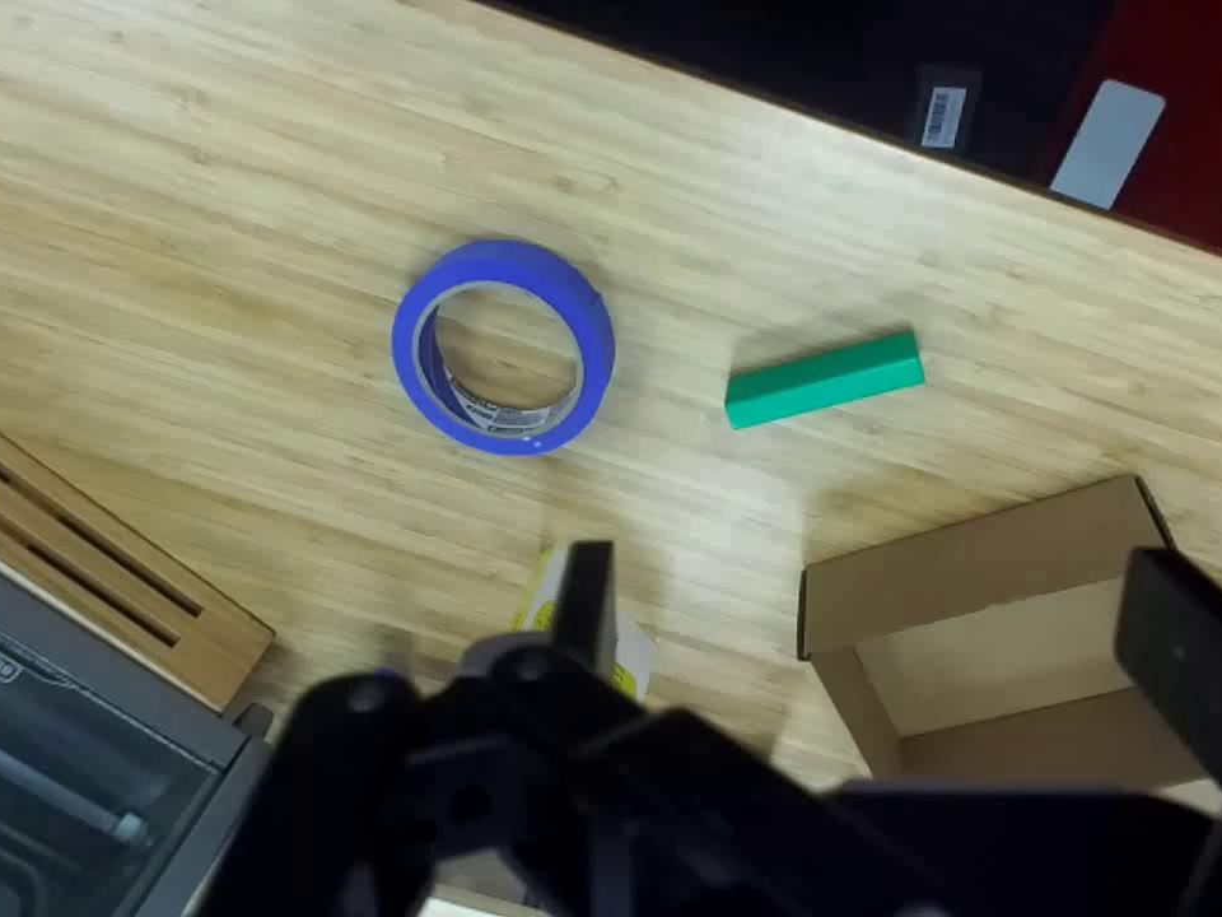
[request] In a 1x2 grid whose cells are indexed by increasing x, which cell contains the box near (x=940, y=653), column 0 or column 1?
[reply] column 1
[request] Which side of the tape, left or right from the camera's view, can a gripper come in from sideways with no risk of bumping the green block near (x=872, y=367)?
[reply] left
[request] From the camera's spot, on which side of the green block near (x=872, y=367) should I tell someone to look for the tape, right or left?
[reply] left
